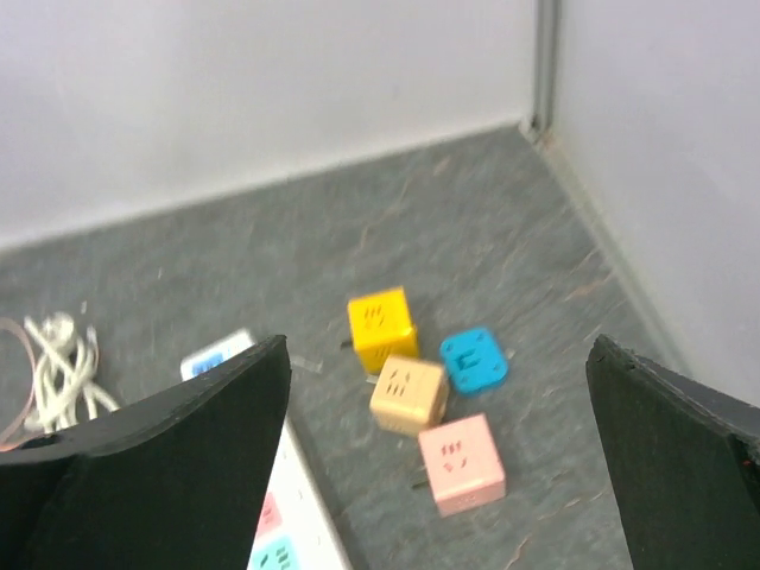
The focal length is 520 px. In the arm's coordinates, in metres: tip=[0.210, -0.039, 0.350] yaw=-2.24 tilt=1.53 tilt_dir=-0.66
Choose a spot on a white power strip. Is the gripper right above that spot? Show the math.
White power strip: pixel (297, 543)
Going straight down, the gripper lands at: (490, 554)
Error right in the image ≈ -0.156 m
Error up in the image ≈ 0.005 m
Image right, in the arm's axes = (cos(yaw), sin(yaw)) = (cos(-2.24), sin(-2.24)) = (-0.620, -0.784)
Image up, in the arm's axes = (-sin(yaw), cos(yaw)) = (0.784, -0.620)
Move = error right × image right + error up × image up = -0.156 × (-0.620, -0.784) + 0.005 × (0.784, -0.620) = (0.101, 0.119) m
New position = tip + move = (0.210, -0.039) + (0.101, 0.119) = (0.311, 0.080) m
Length of the move = √(0.101² + 0.119²) = 0.156 m
Lined up (within 0.02 m)? 0.156 ≥ 0.02, so no
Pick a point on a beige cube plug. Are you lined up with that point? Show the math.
Beige cube plug: pixel (413, 386)
Going straight down, the gripper lands at: (490, 554)
Error right in the image ≈ -0.059 m
Error up in the image ≈ 0.129 m
Image right, in the arm's axes = (cos(yaw), sin(yaw)) = (cos(-2.24), sin(-2.24)) = (-0.620, -0.784)
Image up, in the arm's axes = (-sin(yaw), cos(yaw)) = (0.784, -0.620)
Move = error right × image right + error up × image up = -0.059 × (-0.620, -0.784) + 0.129 × (0.784, -0.620) = (0.138, -0.034) m
New position = tip + move = (0.210, -0.039) + (0.138, -0.034) = (0.348, -0.073) m
Length of the move = √(0.138² + (-0.034)²) = 0.142 m
Lined up (within 0.02 m)? 0.142 ≥ 0.02, so no
